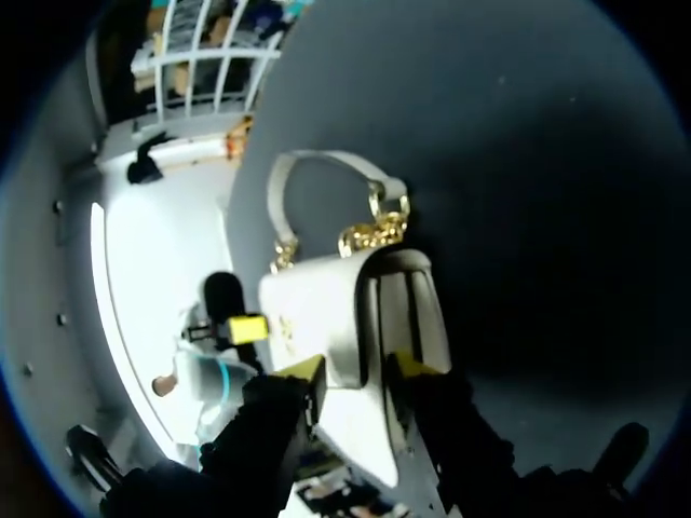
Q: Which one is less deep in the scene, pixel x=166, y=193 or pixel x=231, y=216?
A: Pixel x=231, y=216.
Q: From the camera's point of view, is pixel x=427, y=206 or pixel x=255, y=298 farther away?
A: Pixel x=255, y=298.
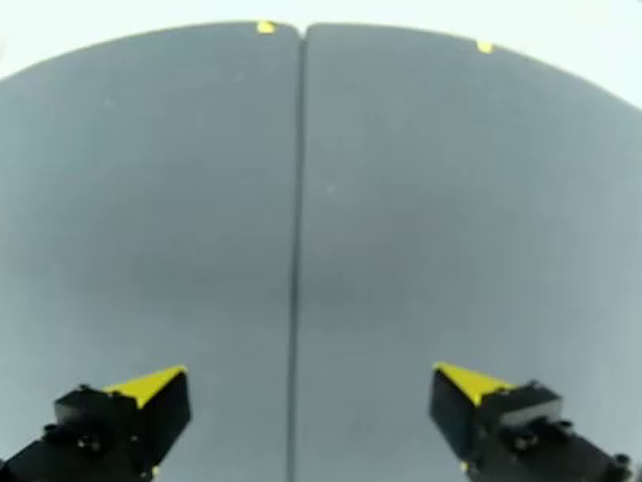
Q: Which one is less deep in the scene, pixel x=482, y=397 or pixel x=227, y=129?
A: Pixel x=482, y=397.
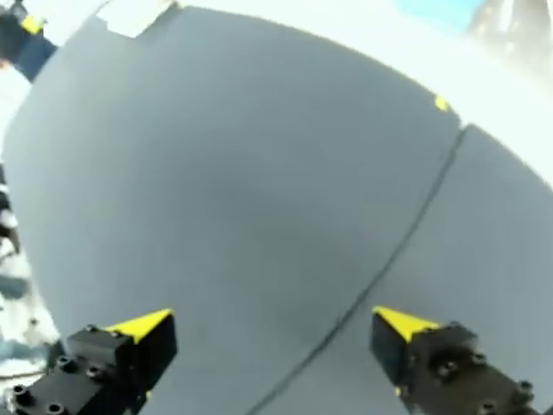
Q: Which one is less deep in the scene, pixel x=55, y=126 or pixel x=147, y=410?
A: Pixel x=147, y=410.
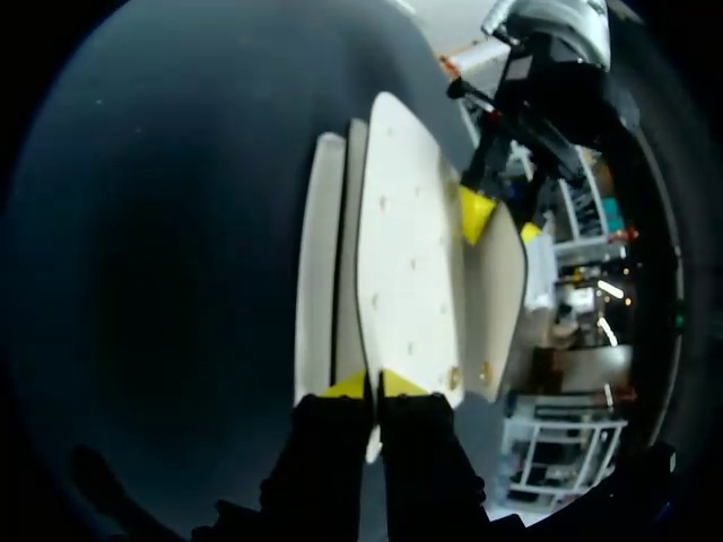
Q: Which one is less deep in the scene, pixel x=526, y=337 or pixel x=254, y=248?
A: Pixel x=254, y=248.
